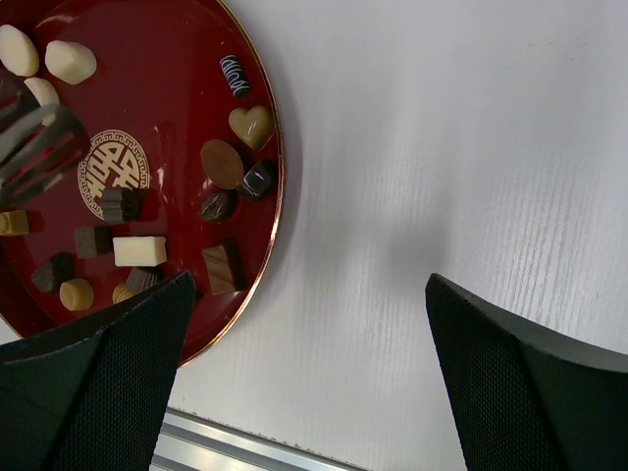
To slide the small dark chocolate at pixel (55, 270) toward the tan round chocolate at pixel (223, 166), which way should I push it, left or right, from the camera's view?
right

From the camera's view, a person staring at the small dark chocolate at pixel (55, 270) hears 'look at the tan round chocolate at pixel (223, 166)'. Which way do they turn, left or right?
right

